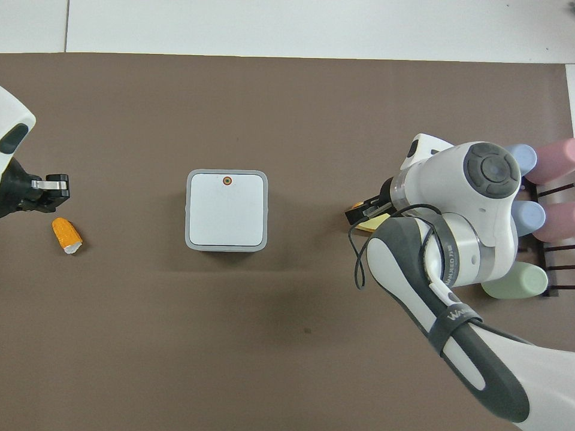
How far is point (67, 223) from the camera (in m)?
0.86
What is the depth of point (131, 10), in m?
0.95
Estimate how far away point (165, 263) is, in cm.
86.2
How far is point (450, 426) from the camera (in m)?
0.82
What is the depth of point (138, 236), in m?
0.87
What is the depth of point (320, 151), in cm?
89.9
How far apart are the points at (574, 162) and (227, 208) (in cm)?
66.4
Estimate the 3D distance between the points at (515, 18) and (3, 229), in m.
1.25
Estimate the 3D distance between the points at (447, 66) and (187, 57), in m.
0.59
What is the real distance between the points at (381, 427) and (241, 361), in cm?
31.0
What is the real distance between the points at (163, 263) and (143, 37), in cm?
51.7
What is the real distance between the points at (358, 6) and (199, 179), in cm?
59.0
